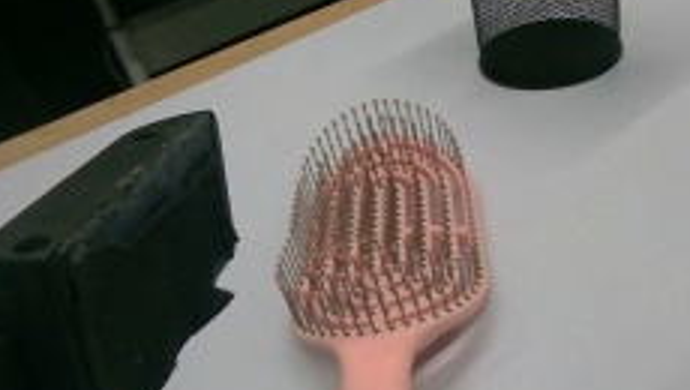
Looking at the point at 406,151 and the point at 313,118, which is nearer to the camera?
the point at 406,151

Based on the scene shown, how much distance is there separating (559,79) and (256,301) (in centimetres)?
19.2

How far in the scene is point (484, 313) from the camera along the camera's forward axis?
222 millimetres

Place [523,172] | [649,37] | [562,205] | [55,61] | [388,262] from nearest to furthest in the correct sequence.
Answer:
[388,262]
[562,205]
[523,172]
[649,37]
[55,61]

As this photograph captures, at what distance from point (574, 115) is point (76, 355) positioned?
28.0 cm

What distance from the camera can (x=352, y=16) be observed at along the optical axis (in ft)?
1.663

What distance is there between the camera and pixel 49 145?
1.585ft

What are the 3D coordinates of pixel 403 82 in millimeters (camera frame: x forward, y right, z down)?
(388, 36, -67)

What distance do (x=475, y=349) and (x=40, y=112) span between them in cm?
160.7

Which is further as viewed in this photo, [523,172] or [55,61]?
[55,61]

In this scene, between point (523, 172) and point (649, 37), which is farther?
point (649, 37)

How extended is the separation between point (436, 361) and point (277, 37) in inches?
15.67

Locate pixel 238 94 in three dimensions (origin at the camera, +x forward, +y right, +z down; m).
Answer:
(0.434, -0.066, -0.065)

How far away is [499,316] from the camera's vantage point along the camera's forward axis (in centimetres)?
21.9

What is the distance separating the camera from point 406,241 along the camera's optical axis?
9.32 inches

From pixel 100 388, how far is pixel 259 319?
17.8 cm

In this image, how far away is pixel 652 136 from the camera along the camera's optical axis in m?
0.278

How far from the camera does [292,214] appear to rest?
0.298m

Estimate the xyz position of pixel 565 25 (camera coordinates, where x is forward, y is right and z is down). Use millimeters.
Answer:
(316, 112, -87)

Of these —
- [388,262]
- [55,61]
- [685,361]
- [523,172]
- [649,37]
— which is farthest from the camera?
[55,61]

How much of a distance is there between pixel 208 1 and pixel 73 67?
1.175 ft

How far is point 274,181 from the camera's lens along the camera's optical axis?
0.332 metres

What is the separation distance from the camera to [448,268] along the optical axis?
0.225 meters
